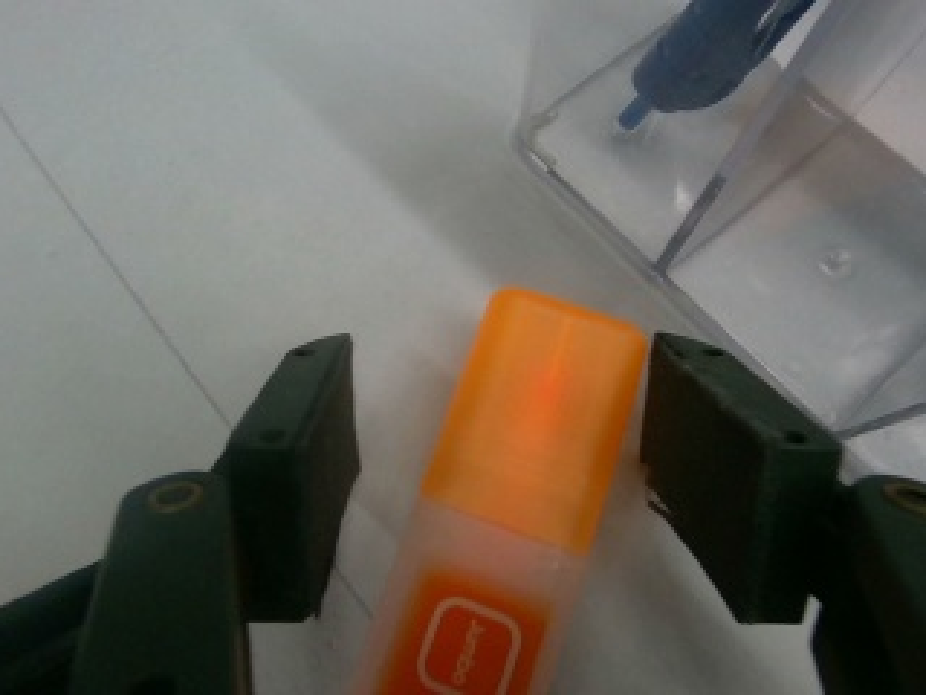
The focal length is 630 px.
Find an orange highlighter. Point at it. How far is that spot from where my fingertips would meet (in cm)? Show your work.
Where the fingertips would meet: pixel (494, 383), depth ≈ 11.2 cm
Orange highlighter: pixel (484, 574), depth ≈ 8.4 cm
Forward = object depth − fingertip depth = 8.4 − 11.2 = -2.8 cm
Right of the fingertips ≈ -0.3 cm
Down from the fingertips ≈ 2.4 cm
Total distance = √(forward² + right² + down²) = √((-2.8)² + (-0.3)² + 2.4²) = 3.7 cm
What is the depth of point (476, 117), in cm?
13.2
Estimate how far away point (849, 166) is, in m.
0.126
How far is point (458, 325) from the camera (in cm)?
11.6
